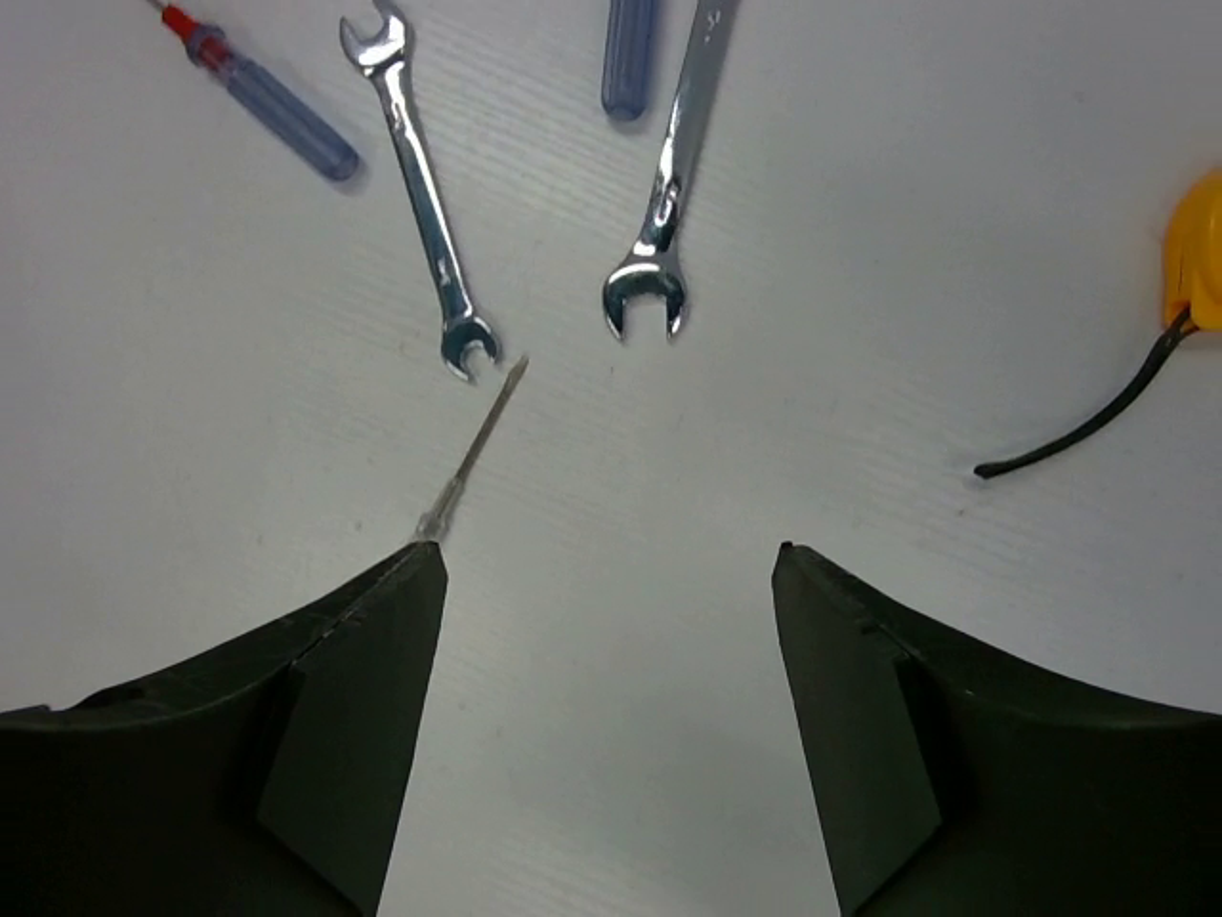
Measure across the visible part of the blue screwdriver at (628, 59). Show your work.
True size ≈ 1.5 cm
Endpoints: (604, 57), (649, 62)
Apparent size = sqrt((649 - 604)^2 + (62 - 57)^2) = 45 px
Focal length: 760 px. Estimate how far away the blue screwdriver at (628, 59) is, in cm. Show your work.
Distance = focal length * true size / apparent size = 760 * 1.5 / 45 = 25.3 cm
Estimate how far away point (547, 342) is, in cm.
26.5
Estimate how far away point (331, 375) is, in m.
0.27
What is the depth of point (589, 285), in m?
0.26
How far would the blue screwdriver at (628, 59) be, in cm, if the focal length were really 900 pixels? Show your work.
Distance = focal length * true size / apparent size = 900 * 1.5 / 45 = 30.0 cm
